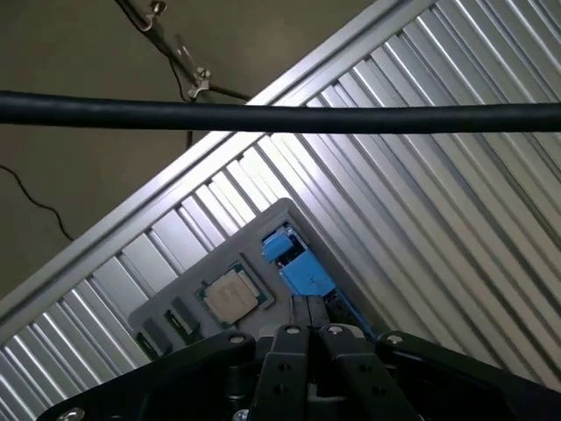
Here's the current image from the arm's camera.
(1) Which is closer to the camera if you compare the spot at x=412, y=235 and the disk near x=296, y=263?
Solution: disk near x=296, y=263
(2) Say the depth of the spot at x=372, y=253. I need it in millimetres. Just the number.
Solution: 347
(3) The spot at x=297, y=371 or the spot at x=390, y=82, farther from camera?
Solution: spot at x=390, y=82
